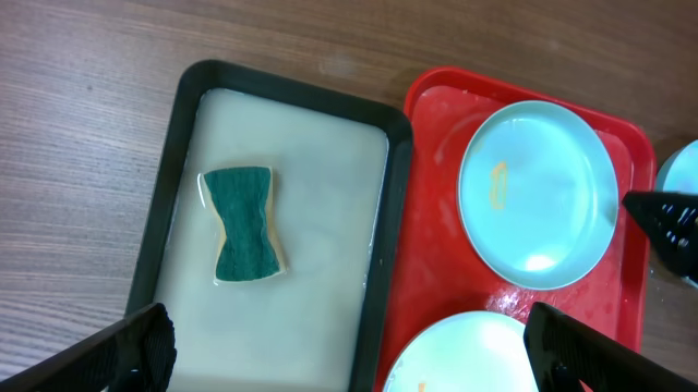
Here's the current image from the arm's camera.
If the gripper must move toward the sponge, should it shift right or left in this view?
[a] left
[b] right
[a] left
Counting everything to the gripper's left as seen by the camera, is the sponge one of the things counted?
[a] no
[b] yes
[b] yes
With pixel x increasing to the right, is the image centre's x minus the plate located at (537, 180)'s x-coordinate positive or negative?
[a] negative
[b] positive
[a] negative
